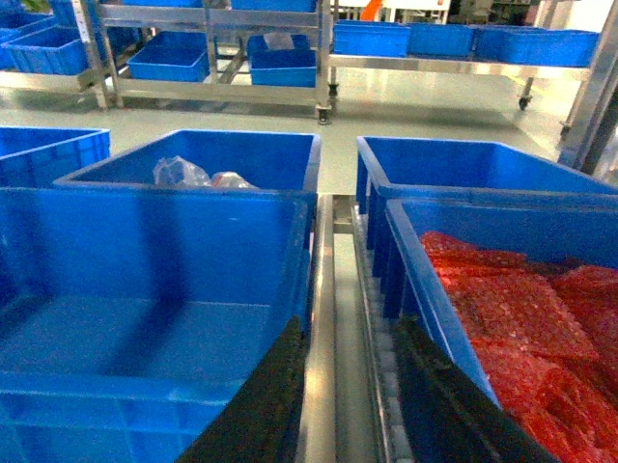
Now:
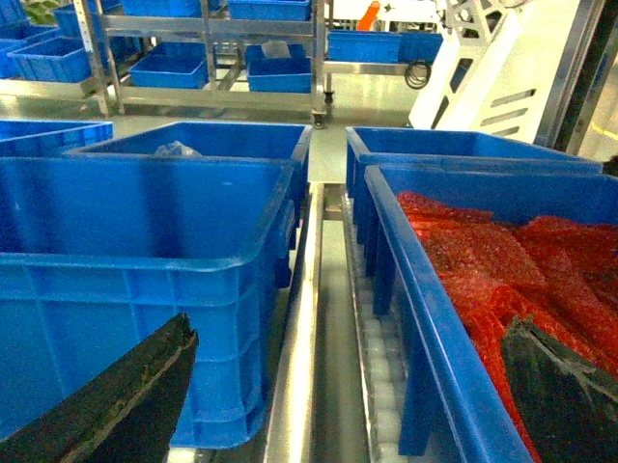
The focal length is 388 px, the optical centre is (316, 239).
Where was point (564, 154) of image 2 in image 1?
[599, 181]
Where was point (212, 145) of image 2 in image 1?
[216, 156]
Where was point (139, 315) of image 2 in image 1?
[136, 443]
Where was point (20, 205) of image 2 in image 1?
[8, 239]
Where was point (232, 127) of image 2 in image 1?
[236, 136]
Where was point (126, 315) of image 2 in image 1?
[121, 442]
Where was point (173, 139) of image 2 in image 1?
[173, 152]
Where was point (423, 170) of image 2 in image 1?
[449, 205]
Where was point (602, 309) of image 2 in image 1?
out of view
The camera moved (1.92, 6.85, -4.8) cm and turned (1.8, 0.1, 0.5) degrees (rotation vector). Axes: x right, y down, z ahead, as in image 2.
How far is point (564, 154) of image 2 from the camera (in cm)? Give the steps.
Same point in image 1: (599, 181)
Lens distortion: small
With the camera's turn undone = (599, 181) rotated by (-1.8, -0.1, -0.5) degrees = (596, 191)
Parallax in y = 191 − 154 = 37 px
Pixels from centre = 191 − 239 = -48 px
Depth = (focal length × move down − pixels from centre × move ahead) ÷ parallax = (388 × 6.85 − (-48) × (-4.8)) ÷ 37 = (2657.8 − 230.4) ÷ 37 = 2427.4 ÷ 37 = 65.6 cm
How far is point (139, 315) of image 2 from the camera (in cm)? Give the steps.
Same point in image 1: (136, 443)
Lens distortion: small
With the camera's turn undone = (136, 443) rotated by (-1.8, -0.1, -0.5) degrees = (134, 461)
Parallax in y = 461 − 315 = 146 px
Pixels from centre = 461 − 239 = 222 px
Depth = (focal length × move down − pixels from centre × move ahead) ÷ parallax = (388 × 6.85 − 222 × (-4.8)) ÷ 146 = (2657.8 − (-1065.6)) ÷ 146 = 3723.4 ÷ 146 = 25.5 cm
